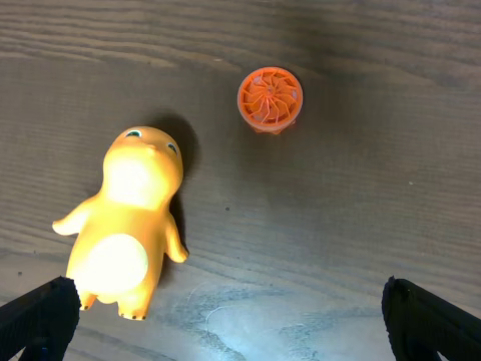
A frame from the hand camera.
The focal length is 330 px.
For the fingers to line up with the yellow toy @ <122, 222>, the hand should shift 7.2 cm to the left.
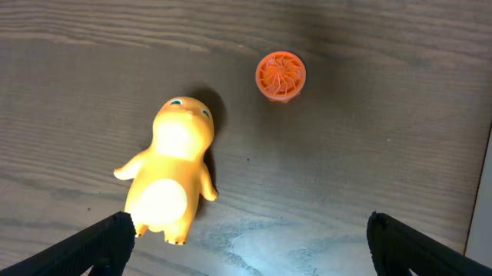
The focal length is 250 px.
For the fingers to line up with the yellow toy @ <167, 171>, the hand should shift 7.2 cm to the left.
